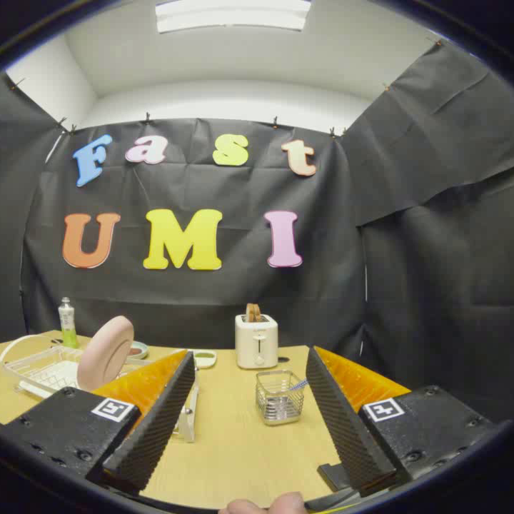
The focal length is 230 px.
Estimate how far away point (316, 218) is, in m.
1.10
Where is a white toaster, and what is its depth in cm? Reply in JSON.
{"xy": [255, 334], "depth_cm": 63.0}
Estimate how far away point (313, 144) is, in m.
1.20
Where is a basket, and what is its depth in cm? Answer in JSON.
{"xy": [280, 402], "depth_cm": 32.1}
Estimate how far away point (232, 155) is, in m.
1.09
